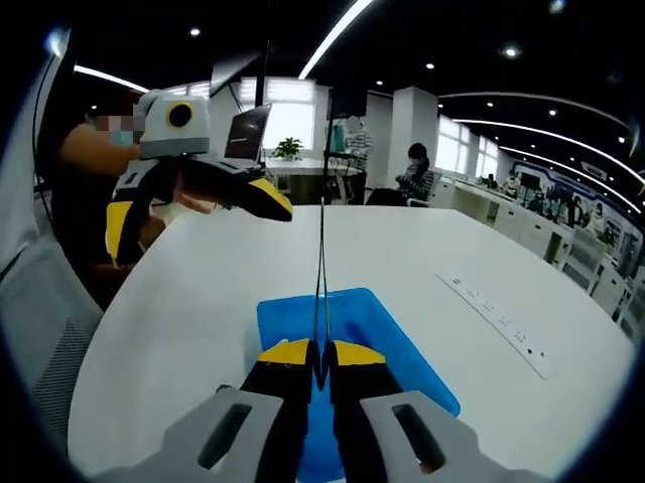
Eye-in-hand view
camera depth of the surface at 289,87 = 3413 millimetres
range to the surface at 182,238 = 413 millimetres
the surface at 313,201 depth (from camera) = 2849 millimetres
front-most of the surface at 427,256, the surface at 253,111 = the surface at 427,256
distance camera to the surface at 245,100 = 3315 millimetres
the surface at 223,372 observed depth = 164 millimetres
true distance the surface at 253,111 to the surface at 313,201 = 2150 millimetres
